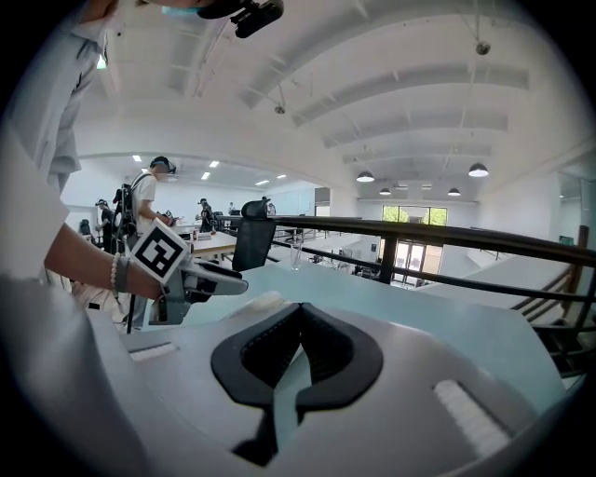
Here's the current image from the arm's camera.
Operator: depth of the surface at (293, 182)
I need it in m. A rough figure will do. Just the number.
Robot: 5.9
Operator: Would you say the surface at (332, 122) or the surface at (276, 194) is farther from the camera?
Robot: surface at (276, 194)
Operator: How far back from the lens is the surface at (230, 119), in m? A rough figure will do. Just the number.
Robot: 2.5
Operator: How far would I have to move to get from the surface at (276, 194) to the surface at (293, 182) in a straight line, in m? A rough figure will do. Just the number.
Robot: 0.9
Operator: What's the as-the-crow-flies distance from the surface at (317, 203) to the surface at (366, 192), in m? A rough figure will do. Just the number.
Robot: 2.7
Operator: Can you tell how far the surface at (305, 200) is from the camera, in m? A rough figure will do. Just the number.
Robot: 5.9
